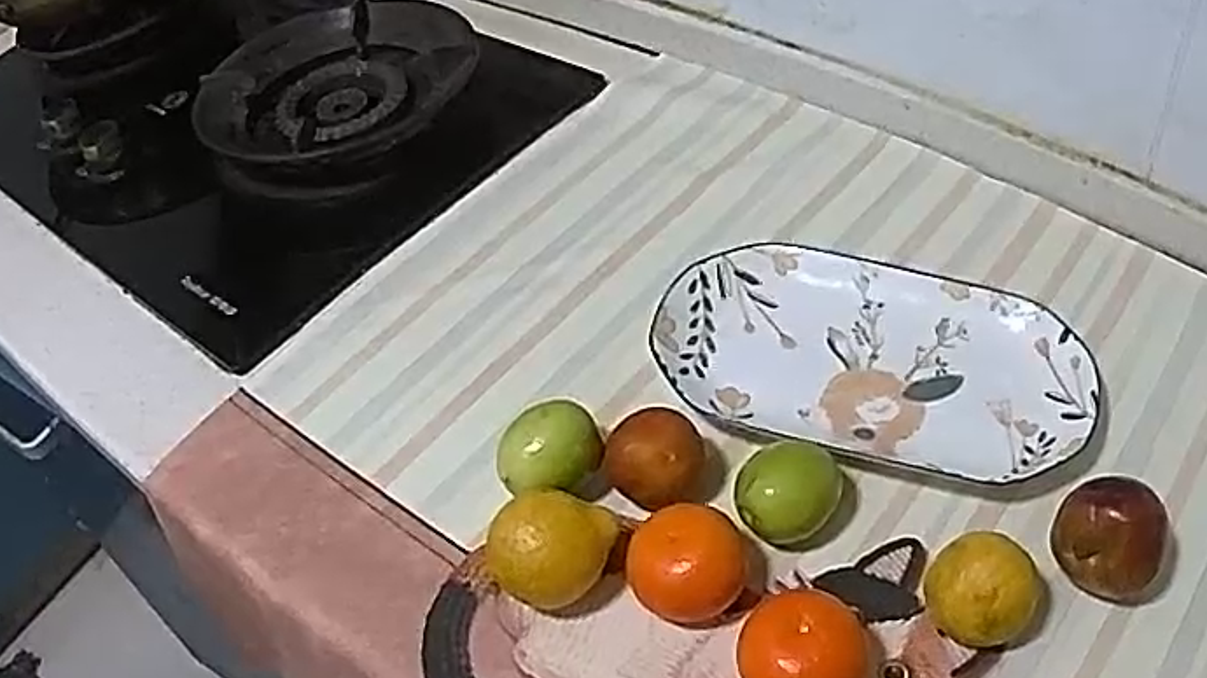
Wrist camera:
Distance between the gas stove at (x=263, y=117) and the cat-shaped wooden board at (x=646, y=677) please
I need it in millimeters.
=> I'd say 599 mm.
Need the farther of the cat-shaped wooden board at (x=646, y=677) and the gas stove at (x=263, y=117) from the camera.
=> That's the gas stove.
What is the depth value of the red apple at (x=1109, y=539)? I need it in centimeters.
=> 54 cm.
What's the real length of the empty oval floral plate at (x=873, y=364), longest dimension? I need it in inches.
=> It comes to about 11 in.
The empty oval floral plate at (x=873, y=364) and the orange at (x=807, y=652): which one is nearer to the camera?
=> It looks like the orange is nearer.
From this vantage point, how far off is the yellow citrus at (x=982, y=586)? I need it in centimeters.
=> I'd say 53 cm.
